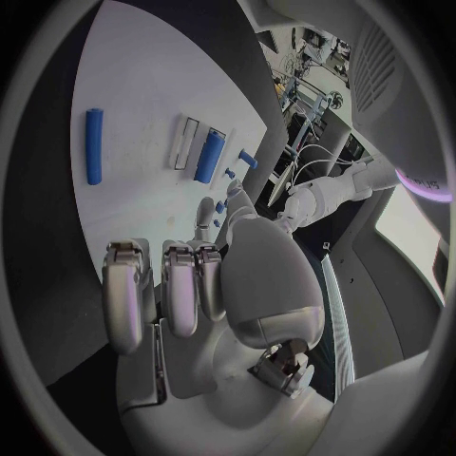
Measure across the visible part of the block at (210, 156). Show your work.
Actual size ≈ 2.5 cm
Edge pixels: (201, 153), (218, 159)
Apparent size = √((218 - 201)² + (159 - 153)²) = 18 px
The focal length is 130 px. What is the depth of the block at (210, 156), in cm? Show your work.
Distance = focal length · actual size / apparent size = 130 · 2.5 / 18 = 18.1 cm
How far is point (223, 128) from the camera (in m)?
0.19
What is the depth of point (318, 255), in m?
2.47
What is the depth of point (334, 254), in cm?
217.8
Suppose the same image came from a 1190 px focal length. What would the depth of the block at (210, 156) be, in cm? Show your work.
Distance = focal length · actual size / apparent size = 1190 · 2.5 / 18 = 165.3 cm
